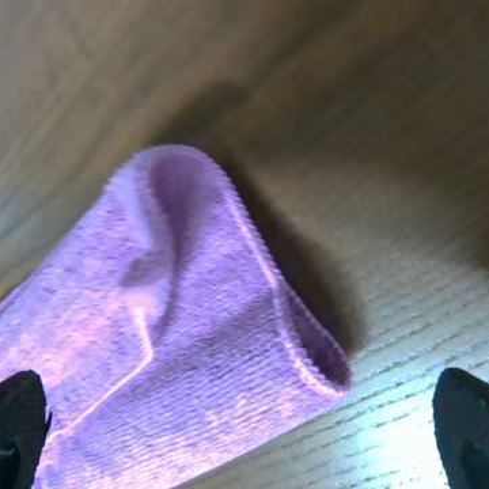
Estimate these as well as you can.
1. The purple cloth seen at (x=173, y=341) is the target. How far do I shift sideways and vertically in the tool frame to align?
Shift 0.022 m to the left and 0.029 m down.
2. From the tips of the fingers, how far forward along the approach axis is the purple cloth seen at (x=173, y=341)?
Something like 0.060 m.
